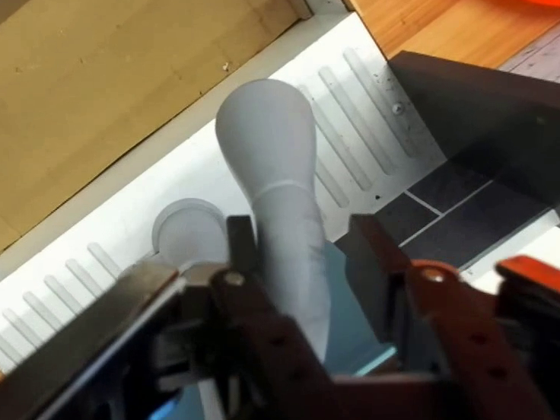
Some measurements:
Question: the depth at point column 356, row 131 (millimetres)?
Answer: 359 mm

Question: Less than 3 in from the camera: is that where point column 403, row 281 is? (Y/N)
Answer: N

